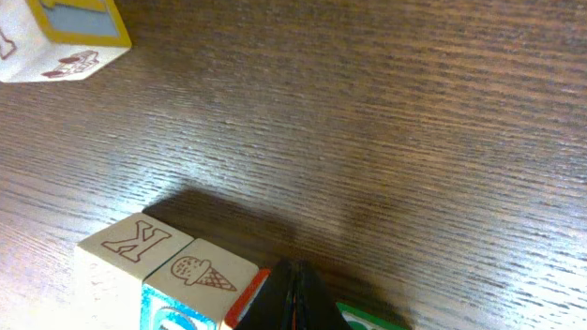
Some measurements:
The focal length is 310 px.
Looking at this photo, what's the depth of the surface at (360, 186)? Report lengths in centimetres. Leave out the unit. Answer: 9.6
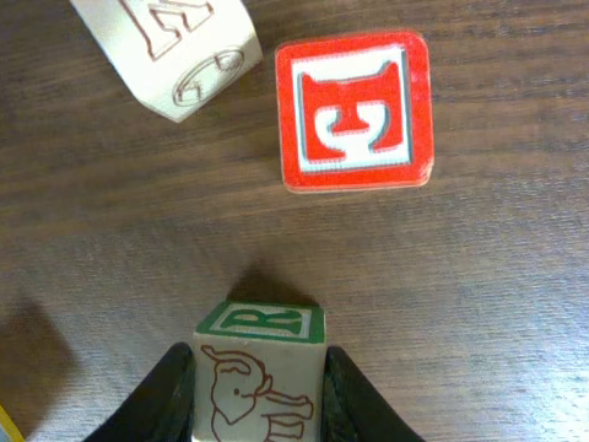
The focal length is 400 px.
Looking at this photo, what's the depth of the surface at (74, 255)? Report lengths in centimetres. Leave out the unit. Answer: 11.9
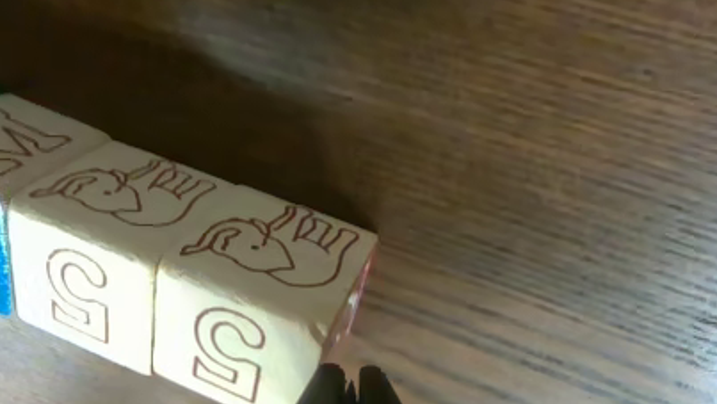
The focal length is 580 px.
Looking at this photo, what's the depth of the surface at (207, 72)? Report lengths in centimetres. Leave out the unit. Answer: 10.9
